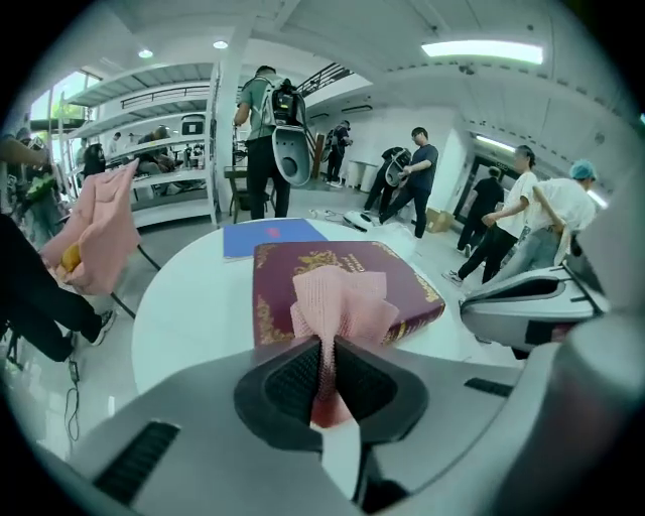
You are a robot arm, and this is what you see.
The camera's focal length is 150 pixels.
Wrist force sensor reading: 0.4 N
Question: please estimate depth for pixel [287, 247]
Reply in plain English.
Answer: Pixel [287, 247] has a depth from the camera of 205 mm.

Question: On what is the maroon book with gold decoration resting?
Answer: A white round table

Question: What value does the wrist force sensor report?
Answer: 0.4 N

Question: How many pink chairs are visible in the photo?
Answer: One

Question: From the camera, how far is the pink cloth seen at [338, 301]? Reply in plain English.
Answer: The depth of the pink cloth seen at [338, 301] is 104 mm.

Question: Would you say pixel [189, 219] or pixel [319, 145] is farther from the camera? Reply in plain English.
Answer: Between pixel [189, 219] and pixel [319, 145], the object deeper in the scene is pixel [319, 145].

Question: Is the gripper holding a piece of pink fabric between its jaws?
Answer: Yes, the gripper is holding a piece of pink fabric between its jaws.

